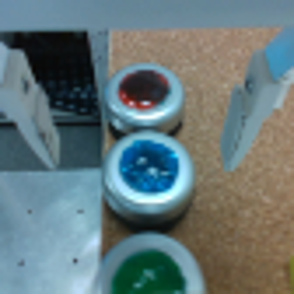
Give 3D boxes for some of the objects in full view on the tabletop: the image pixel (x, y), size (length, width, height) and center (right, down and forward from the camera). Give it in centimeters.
silver jar blue gem: [148, 176]; [6.5, 6.4, 4.5]; [0.2, 2.7, 27.4] cm

